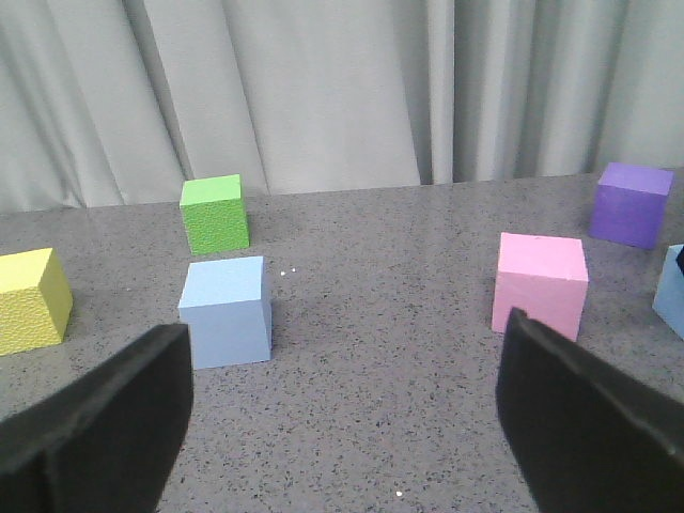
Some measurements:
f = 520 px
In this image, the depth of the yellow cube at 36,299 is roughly 16.6 inches.
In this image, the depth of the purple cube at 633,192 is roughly 19.6 inches.
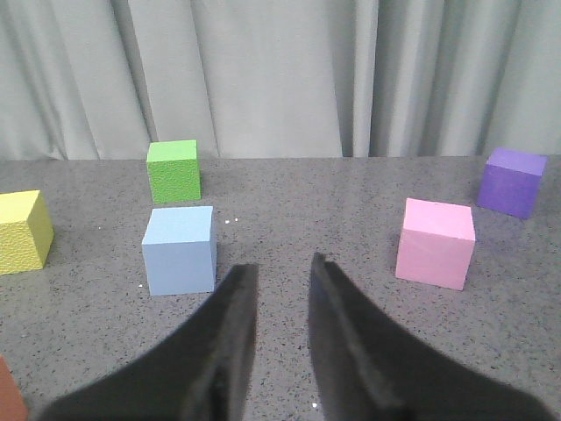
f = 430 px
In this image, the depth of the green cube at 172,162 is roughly 21.0 inches.
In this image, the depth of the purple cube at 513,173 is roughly 19.9 inches.
